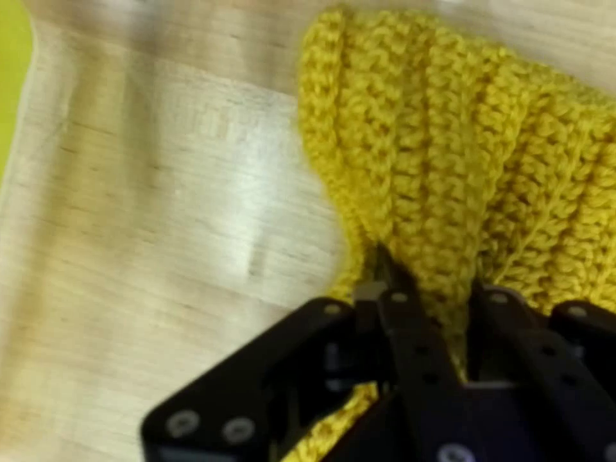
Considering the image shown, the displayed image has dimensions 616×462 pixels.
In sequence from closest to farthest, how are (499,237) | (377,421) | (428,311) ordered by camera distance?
(377,421), (428,311), (499,237)

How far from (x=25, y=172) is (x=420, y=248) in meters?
0.160

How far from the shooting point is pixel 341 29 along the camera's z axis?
6.26 inches

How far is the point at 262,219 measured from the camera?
18.6 cm

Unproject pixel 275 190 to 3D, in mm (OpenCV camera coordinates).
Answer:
(-12, -16, 185)

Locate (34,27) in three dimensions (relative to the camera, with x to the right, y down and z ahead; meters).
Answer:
(-0.108, -0.081, 0.195)

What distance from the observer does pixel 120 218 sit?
19.3cm

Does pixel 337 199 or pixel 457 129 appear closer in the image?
pixel 457 129

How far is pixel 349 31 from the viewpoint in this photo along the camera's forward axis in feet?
0.525

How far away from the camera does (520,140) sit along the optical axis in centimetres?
15.5

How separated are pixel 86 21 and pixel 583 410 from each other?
0.688ft

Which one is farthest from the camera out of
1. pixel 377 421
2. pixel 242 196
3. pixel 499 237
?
pixel 242 196

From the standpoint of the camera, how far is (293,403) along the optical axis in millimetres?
105

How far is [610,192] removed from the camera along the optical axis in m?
0.151

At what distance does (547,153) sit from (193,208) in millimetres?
132

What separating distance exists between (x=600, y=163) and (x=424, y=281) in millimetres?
75

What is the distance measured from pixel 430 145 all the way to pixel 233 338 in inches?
4.19

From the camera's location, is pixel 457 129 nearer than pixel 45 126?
Yes

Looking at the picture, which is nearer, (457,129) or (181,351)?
(457,129)

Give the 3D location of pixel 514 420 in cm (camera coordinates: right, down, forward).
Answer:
(3.8, 3.5, 8.5)

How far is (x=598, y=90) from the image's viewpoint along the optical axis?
0.165m

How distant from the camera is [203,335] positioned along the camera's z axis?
0.191 m

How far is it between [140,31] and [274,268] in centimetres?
10.7
